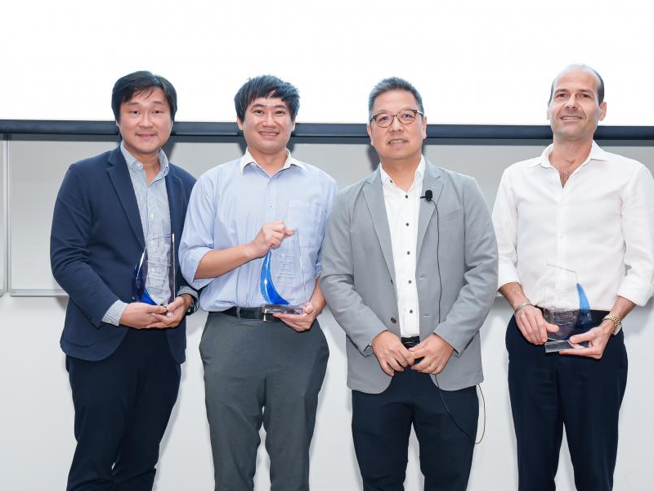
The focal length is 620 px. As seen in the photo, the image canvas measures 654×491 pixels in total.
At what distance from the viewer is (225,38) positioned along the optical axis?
2.79 metres

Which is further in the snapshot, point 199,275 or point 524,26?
point 524,26

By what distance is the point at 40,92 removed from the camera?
2.79m

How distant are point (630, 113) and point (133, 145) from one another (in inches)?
87.0

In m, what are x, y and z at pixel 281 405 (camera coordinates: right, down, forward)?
(-0.15, 0.54, 2.09)

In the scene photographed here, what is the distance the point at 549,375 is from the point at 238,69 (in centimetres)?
184

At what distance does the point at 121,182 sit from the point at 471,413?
4.71 ft

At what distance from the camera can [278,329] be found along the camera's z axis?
2.09 meters

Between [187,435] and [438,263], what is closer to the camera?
[438,263]

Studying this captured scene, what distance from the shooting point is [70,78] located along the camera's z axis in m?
2.78

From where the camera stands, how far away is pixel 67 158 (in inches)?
117

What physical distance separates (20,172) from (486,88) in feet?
7.30

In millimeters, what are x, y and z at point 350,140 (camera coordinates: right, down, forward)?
(109, -490, 2886)

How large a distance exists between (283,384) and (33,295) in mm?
1549

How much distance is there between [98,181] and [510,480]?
247 centimetres

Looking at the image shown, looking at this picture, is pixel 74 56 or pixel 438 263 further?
pixel 74 56

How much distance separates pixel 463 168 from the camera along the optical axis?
301 centimetres

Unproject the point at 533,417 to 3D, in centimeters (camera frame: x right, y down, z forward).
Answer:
(73, 61, 217)

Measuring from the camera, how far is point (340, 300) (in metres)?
2.02

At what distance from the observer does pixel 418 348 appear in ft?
6.38

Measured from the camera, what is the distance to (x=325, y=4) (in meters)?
2.82
